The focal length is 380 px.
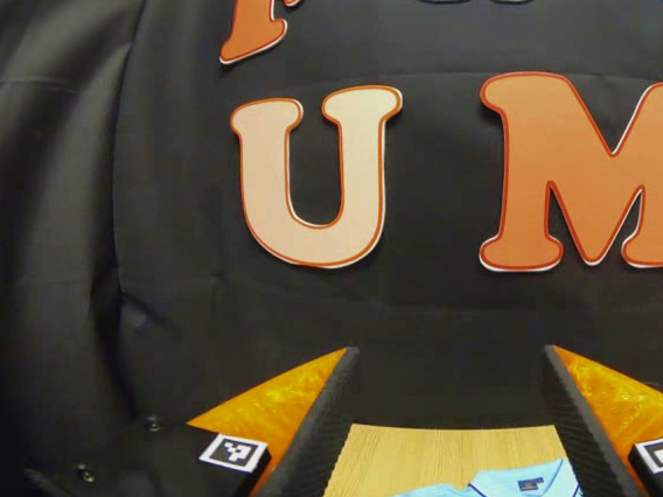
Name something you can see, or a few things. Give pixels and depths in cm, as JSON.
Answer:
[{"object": "table", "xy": [418, 456], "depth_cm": 55.4}]

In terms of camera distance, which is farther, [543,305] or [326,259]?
[326,259]

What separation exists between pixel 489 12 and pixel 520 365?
0.659m

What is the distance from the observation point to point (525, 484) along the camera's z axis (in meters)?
0.408

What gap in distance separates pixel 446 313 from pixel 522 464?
1.097ft

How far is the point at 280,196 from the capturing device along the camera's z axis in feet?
1.967

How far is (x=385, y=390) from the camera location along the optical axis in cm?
62.6

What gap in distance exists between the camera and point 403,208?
1.751ft

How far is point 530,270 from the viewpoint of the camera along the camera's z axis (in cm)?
47.6

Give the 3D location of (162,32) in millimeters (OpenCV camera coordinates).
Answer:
(-425, -496, 638)

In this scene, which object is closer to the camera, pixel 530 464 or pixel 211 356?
pixel 530 464

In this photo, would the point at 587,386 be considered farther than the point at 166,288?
No

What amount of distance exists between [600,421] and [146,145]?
0.780 meters

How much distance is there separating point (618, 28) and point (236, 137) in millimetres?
665

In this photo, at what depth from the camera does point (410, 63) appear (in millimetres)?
493

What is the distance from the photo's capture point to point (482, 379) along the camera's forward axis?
0.562m

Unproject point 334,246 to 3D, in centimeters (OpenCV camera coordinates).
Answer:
(0.4, -0.3, 58.2)

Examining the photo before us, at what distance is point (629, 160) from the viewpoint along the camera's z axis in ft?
1.224
